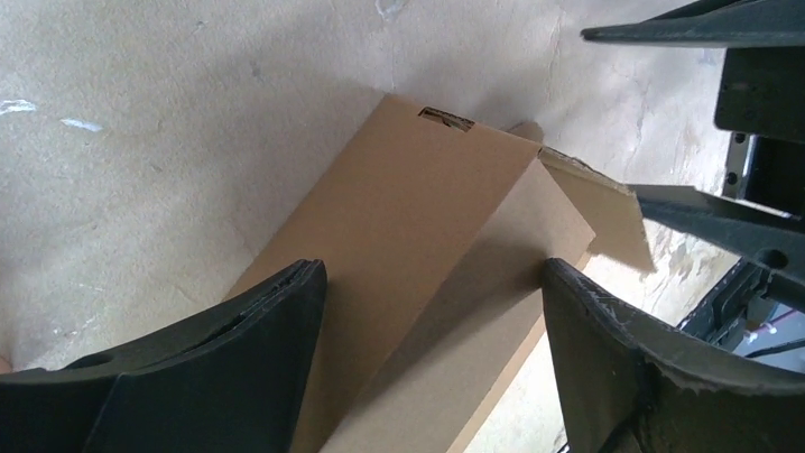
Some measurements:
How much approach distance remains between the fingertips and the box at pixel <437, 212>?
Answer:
0.007 m.
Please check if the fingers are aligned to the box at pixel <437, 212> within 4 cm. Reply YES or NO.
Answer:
YES.
